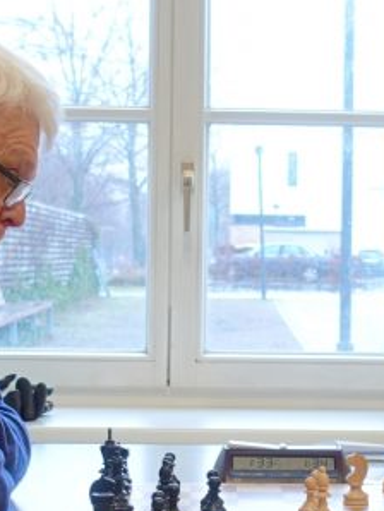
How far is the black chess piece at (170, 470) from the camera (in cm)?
160.4
